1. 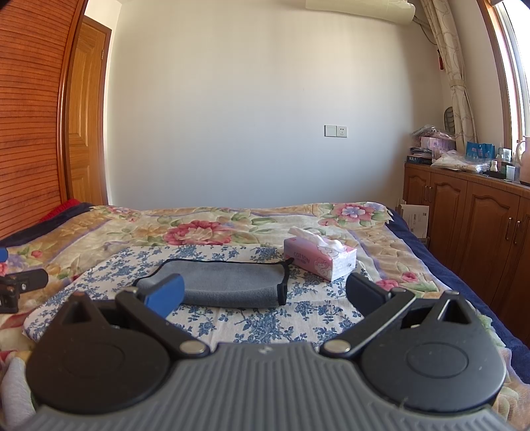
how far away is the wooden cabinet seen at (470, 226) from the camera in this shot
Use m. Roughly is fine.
1.0 metres

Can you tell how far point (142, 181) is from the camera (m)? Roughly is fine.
1.9 metres

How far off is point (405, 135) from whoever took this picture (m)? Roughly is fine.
1.7 metres

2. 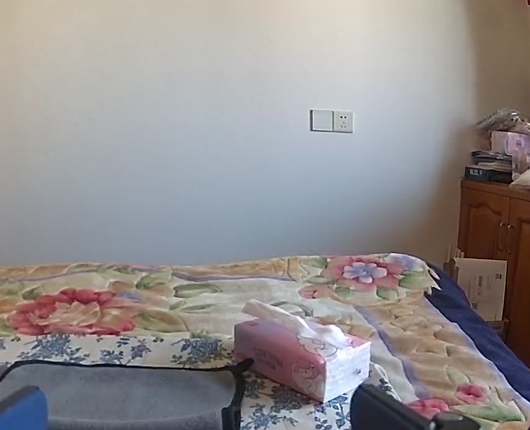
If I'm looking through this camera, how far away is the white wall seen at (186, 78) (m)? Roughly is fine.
1.8 metres

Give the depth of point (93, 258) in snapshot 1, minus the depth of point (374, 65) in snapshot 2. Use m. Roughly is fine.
-1.2 metres

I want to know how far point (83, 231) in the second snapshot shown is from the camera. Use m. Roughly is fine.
1.8 metres

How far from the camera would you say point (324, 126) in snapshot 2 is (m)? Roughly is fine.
1.8 metres

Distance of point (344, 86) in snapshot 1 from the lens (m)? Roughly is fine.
1.6 metres

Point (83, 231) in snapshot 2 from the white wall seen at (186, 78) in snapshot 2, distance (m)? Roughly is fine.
0.8 metres

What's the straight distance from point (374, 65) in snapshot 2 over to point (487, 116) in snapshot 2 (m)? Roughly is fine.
0.6 metres

